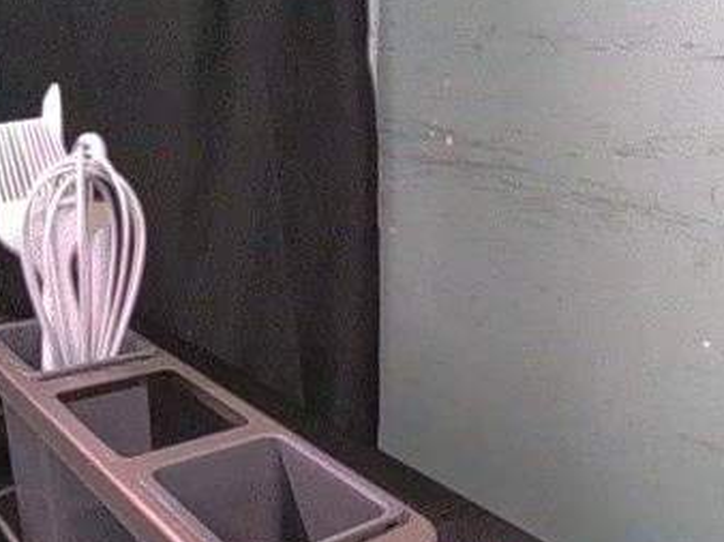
How far is the spot at (720, 99) away from the spot at (243, 457), in cm? Round it. In the real scene, the spot at (720, 99) and the spot at (243, 457) are separated by 56 centimeters, point to point.
How far back from the lens is the spot at (498, 360), in cm? Round it. The spot at (498, 360) sits 91 centimeters from the camera.
Not the pixel distance, the real one: how far is the spot at (429, 405) from the spot at (498, 360), in cm? Round it. The segment joining the spot at (429, 405) and the spot at (498, 360) has a length of 13 centimeters.
Compare the depth of the spot at (564, 253) and the spot at (243, 457). Which is farther? Between the spot at (564, 253) and the spot at (243, 457), the one lying at greater depth is the spot at (564, 253).
Give an estimate of the distance between the spot at (581, 144) and the spot at (564, 253). Measure in cm. Round it. The segment joining the spot at (581, 144) and the spot at (564, 253) has a length of 11 centimeters.
Is the separation between the spot at (720, 99) and the camera under 120 centimeters? Return a boolean. true
camera to the spot at (504, 536) longer than camera to the spot at (429, 405)? Return a boolean. false
